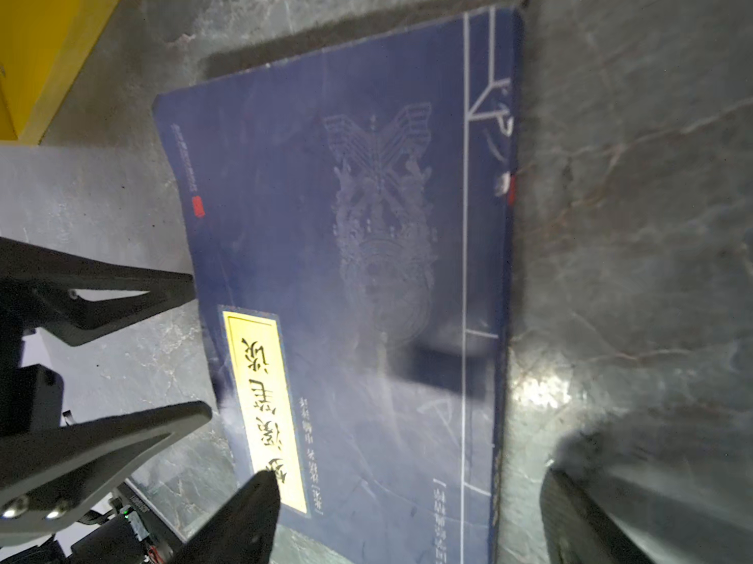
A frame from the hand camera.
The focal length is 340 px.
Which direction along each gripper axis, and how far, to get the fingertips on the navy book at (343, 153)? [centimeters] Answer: left by 1.7; up by 7.7; forward by 4.3
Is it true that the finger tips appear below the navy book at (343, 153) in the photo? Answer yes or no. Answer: yes
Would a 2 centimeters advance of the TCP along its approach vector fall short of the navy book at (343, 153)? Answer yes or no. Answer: yes
